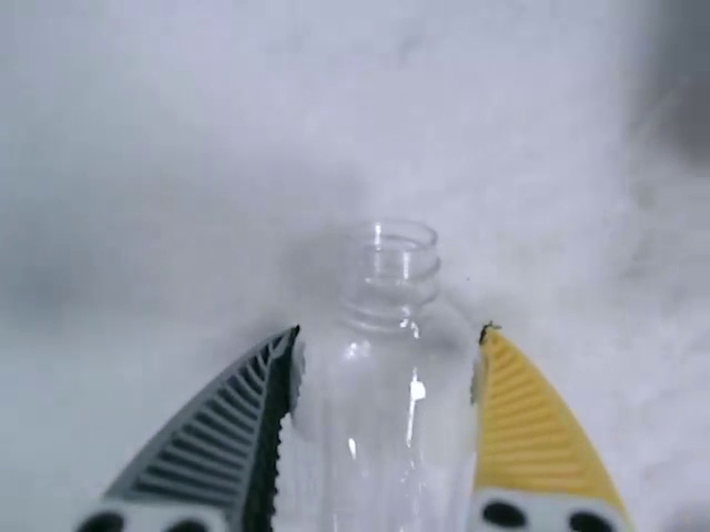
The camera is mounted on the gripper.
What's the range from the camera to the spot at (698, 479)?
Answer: 144 mm, roughly.
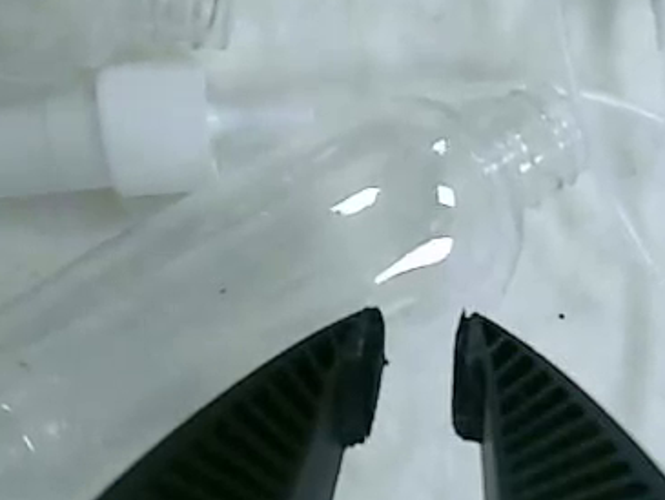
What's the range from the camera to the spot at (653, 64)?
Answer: 174 mm, roughly.
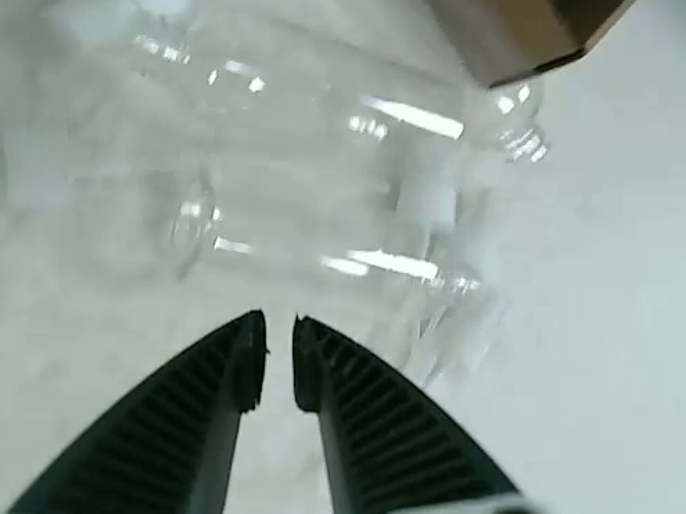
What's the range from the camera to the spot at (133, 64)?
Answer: 220 mm, roughly.
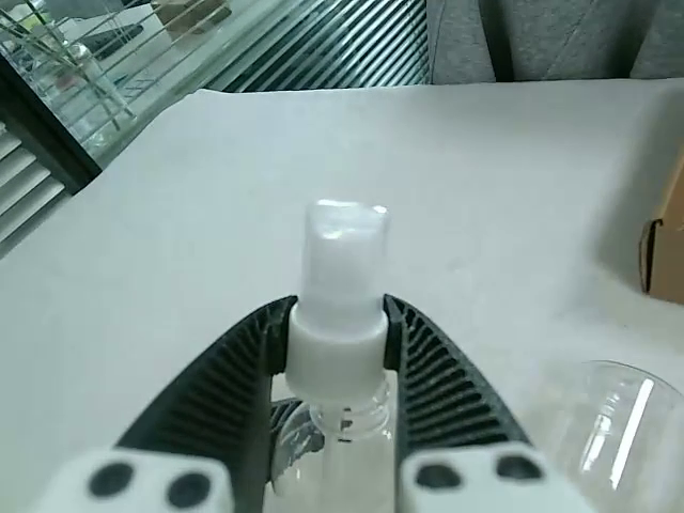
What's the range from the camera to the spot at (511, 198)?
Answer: 360 mm, roughly.
